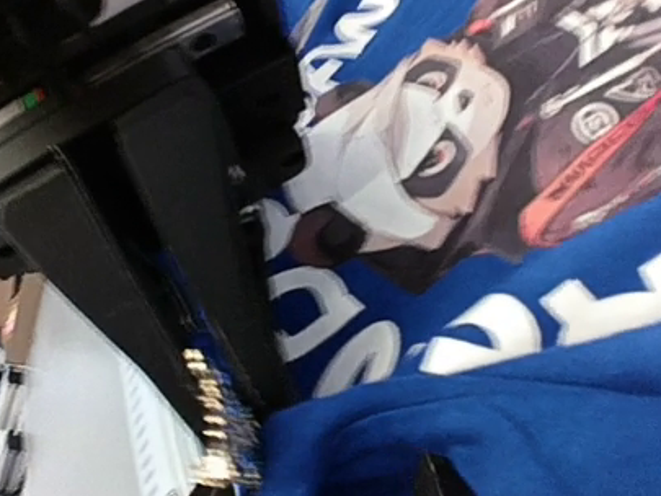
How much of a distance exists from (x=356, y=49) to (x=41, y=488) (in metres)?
0.568

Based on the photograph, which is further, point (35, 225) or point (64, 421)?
point (64, 421)

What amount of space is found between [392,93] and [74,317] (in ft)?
1.480

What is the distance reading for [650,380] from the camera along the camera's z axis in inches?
3.29

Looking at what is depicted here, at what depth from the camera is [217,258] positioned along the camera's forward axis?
109 millimetres

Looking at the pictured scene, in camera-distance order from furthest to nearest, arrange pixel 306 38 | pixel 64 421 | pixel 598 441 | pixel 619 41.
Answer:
pixel 64 421, pixel 306 38, pixel 619 41, pixel 598 441

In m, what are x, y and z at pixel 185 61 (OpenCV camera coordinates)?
(-0.031, -0.039, 0.112)

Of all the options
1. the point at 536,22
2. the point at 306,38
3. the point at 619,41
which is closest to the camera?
the point at 619,41

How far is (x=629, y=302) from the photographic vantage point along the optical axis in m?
0.094

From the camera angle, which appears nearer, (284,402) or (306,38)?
(284,402)

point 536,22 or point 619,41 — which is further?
point 536,22

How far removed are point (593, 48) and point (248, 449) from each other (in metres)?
0.133

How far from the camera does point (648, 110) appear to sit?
119 mm

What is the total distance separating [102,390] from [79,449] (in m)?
0.078

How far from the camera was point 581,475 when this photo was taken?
0.084 m

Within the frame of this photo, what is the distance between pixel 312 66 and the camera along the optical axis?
242 mm

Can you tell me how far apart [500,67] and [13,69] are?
13.8 cm

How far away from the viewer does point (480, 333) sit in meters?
0.106

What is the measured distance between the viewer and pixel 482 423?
0.311 ft

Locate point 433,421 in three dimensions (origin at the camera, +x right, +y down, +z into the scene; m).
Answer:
(0.019, 0.032, 0.099)

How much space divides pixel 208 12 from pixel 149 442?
0.276 meters

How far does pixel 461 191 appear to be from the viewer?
6.25 inches

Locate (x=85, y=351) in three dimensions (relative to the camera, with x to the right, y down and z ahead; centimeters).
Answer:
(-21.7, 9.5, 46.7)
